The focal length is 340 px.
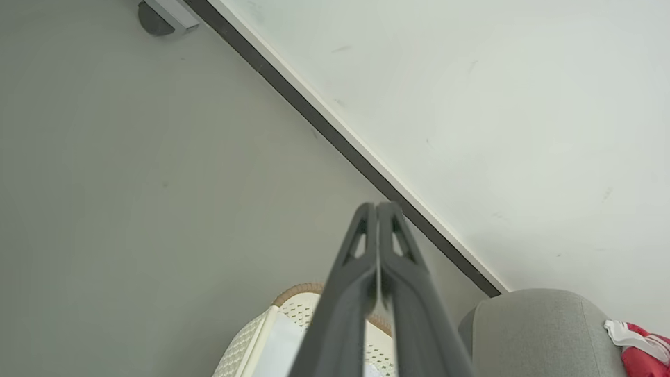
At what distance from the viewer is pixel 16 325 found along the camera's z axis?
1.231 ft

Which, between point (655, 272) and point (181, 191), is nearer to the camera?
point (181, 191)

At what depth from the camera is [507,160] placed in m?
0.74

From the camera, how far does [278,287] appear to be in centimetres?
58.9

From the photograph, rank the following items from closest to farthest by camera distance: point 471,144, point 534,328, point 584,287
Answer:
point 534,328 → point 471,144 → point 584,287

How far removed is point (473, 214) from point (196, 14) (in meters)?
0.81

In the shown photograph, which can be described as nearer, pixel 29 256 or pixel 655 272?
pixel 29 256

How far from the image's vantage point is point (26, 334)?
0.38 metres

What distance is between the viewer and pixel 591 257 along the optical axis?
2.673ft

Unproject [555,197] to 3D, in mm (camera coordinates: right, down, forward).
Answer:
(526, 22, 751)

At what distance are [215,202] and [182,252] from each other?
0.10 meters

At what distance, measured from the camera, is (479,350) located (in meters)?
0.65

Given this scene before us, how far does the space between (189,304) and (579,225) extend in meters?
0.86

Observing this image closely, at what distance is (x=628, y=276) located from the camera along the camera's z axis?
2.656ft

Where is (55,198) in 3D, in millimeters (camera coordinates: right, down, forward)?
(-353, 12, 453)

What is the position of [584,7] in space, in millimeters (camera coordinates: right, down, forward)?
(428, -312, 524)

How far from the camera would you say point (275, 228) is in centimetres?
64.2

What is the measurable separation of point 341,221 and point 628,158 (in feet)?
2.07

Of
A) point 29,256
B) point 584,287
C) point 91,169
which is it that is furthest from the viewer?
point 584,287

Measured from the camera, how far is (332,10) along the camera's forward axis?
2.206 feet

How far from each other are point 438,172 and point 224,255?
0.52 m

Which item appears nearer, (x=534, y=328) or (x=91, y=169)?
(x=91, y=169)

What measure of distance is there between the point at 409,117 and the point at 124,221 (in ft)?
1.87
